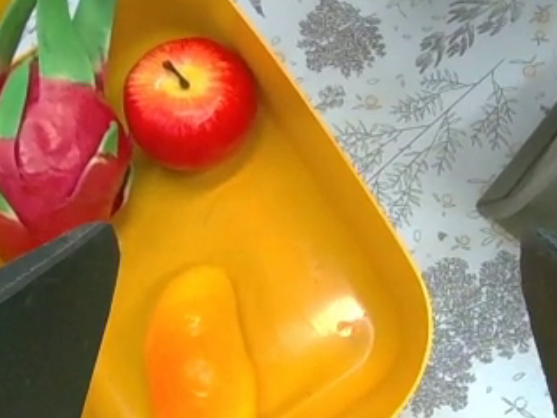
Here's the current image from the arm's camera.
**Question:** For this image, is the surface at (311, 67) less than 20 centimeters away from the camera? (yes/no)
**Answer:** no

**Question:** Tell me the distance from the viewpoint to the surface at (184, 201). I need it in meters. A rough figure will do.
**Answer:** 0.46 meters

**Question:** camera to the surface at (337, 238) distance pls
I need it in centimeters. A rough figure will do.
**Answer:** 43 centimeters

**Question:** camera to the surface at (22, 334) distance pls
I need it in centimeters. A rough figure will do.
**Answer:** 11 centimeters

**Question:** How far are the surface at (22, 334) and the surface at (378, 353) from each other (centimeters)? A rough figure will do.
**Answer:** 33 centimeters

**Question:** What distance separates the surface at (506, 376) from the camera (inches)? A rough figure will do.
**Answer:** 16 inches

